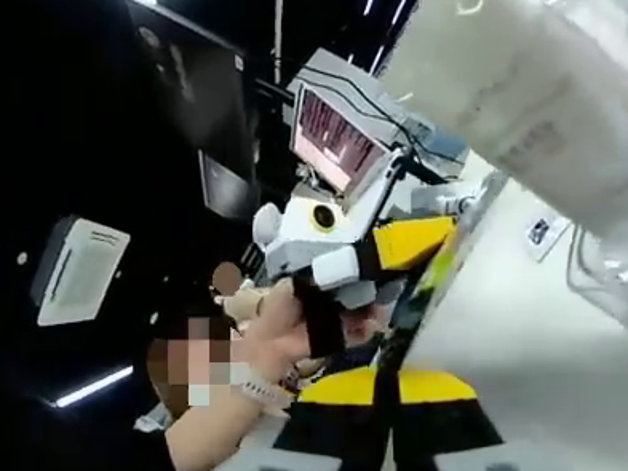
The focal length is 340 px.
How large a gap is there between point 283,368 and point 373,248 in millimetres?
144

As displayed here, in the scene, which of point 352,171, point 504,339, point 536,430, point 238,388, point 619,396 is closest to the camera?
point 619,396

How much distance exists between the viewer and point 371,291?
21.7cm

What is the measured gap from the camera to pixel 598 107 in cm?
5.1

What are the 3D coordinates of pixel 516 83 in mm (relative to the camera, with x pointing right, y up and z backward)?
(46, 36, -62)

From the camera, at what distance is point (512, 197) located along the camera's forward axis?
351mm

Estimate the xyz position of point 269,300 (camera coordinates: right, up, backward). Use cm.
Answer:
(-3.8, -5.4, -27.7)

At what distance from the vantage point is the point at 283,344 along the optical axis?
274mm

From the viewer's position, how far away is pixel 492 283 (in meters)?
0.307

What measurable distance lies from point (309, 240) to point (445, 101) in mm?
201

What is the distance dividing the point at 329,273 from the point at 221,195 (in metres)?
1.648

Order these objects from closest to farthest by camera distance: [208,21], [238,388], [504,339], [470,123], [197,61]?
1. [470,123]
2. [504,339]
3. [238,388]
4. [197,61]
5. [208,21]

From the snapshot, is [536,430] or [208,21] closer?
[536,430]

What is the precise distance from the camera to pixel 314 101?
63.4 cm

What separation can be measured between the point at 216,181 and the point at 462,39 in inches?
66.66

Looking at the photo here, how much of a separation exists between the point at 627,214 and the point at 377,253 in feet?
0.503

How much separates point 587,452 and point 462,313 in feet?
0.772

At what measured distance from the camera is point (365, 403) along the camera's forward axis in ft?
0.285

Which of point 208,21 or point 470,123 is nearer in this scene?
point 470,123

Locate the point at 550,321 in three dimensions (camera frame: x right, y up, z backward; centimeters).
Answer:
(16.8, -6.7, -19.6)

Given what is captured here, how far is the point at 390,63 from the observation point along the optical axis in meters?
0.086

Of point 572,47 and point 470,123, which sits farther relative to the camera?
point 470,123

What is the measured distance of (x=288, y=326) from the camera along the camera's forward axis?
0.274 meters
